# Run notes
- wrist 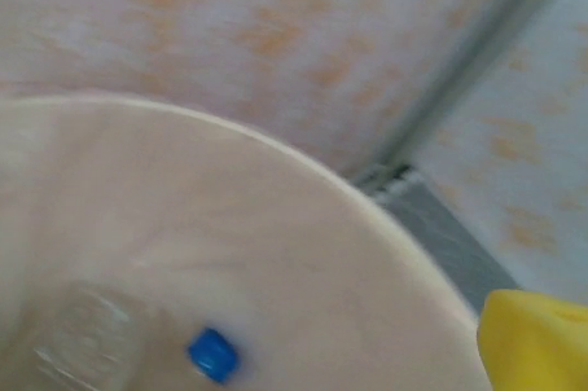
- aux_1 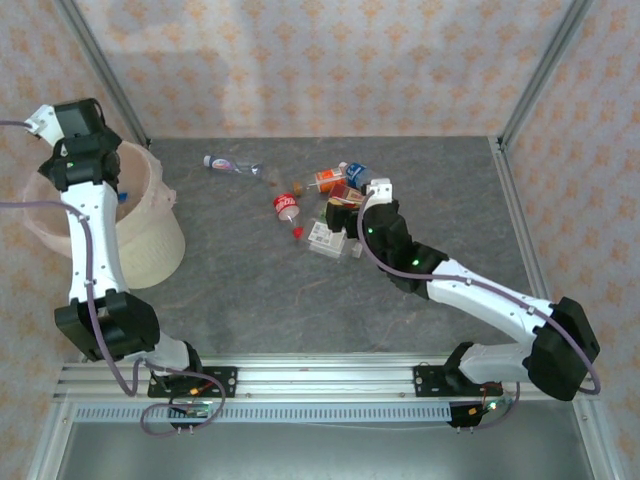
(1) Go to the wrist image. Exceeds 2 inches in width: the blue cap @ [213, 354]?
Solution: no
